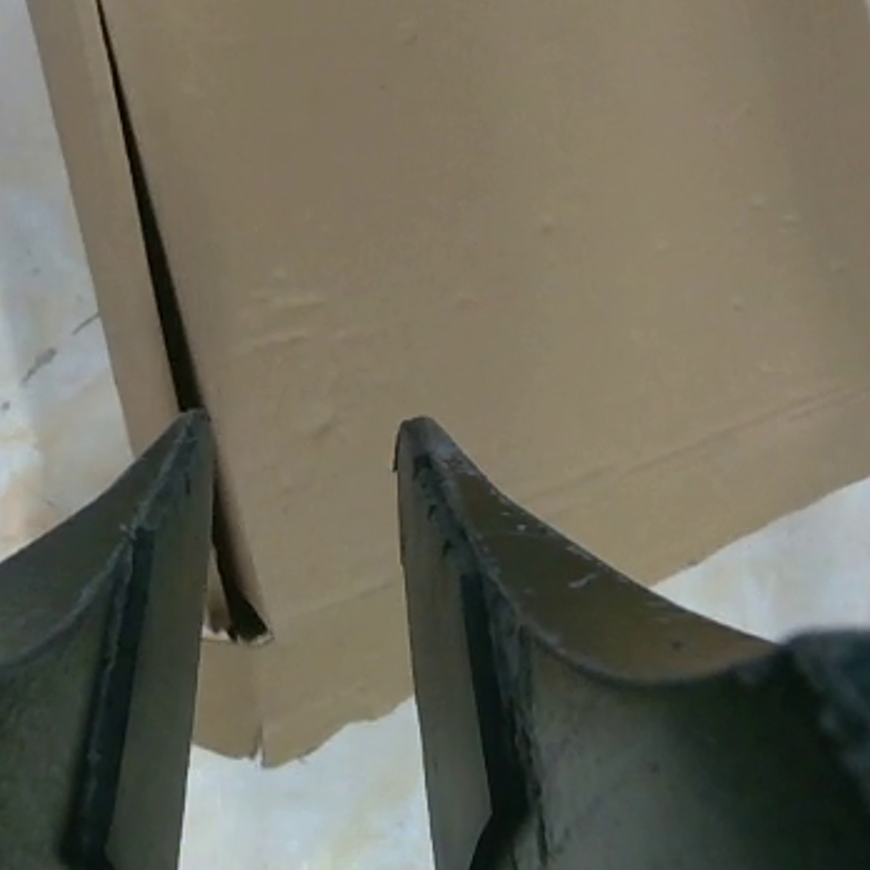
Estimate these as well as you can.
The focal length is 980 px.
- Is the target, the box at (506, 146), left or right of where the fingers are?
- Right
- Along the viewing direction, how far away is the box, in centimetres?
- 26.5 cm
